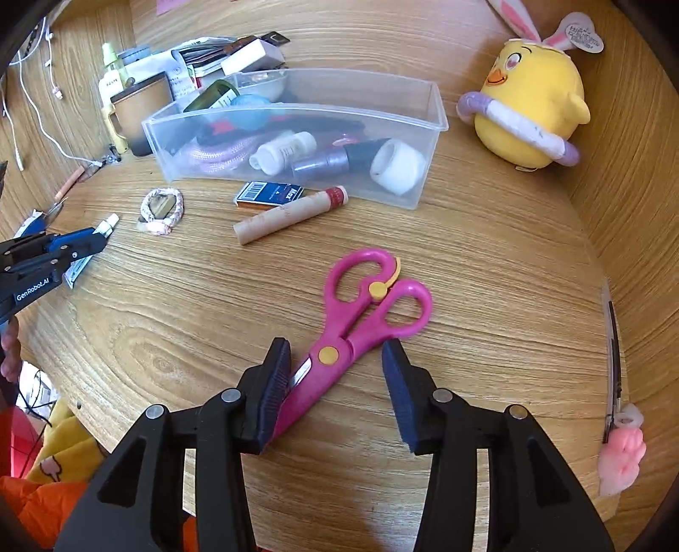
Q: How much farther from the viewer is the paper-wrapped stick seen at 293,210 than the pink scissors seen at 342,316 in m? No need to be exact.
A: 0.04 m
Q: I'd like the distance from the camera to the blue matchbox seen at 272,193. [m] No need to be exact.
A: 0.19 m
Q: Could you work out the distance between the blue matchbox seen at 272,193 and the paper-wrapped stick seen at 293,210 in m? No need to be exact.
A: 0.04 m
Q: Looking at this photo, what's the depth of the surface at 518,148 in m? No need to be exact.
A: 0.20 m
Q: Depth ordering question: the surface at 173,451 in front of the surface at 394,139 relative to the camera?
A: Yep
